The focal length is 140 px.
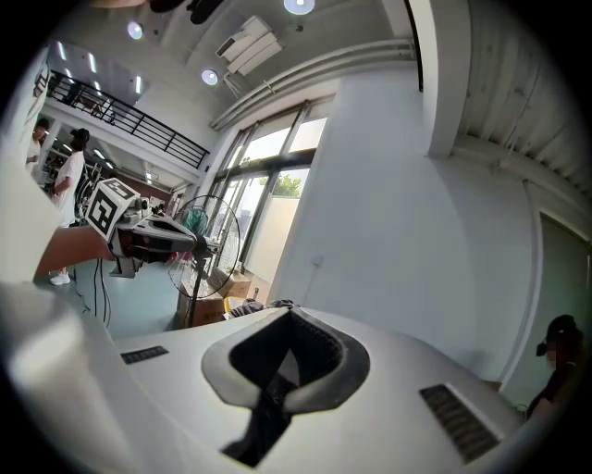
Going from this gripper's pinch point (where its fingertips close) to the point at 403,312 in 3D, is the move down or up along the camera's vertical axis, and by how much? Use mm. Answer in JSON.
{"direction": "down", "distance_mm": 439}

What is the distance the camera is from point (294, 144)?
2130mm

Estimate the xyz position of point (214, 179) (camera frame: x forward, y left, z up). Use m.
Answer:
(3.410, 2.238, 1.633)

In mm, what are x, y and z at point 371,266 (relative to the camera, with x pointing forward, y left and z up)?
(915, -548, -203)

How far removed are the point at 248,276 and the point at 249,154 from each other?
8.713ft

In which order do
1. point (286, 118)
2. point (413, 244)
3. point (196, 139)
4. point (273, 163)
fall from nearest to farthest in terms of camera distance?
point (413, 244) < point (273, 163) < point (286, 118) < point (196, 139)

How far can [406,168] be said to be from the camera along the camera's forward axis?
0.904m

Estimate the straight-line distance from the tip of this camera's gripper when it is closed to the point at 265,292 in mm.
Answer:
1791

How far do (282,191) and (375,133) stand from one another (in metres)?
1.397

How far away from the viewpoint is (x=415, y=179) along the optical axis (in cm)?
85.1

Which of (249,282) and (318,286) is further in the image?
(249,282)

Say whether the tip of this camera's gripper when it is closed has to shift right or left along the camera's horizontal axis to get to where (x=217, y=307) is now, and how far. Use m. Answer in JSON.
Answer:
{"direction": "left", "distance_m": 0.837}

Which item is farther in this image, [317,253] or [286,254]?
[286,254]

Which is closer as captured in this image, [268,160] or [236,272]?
[236,272]

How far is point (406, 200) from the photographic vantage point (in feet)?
2.853

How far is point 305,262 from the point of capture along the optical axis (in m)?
1.206

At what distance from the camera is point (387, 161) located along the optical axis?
100.6cm

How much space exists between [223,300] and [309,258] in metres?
1.069

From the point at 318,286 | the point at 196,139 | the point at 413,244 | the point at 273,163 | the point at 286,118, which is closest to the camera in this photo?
the point at 413,244

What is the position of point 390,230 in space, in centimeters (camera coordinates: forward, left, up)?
(89.6, -69.6, 5.6)

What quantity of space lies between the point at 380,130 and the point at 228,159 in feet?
12.248

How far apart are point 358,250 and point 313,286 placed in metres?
0.466

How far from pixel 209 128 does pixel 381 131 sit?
523.5cm

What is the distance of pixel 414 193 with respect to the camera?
84.2 cm

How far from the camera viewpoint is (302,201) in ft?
4.475

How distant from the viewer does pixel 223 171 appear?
10.413 feet

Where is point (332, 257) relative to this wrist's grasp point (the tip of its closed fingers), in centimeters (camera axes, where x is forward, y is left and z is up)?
(98.3, -31.0, -10.7)
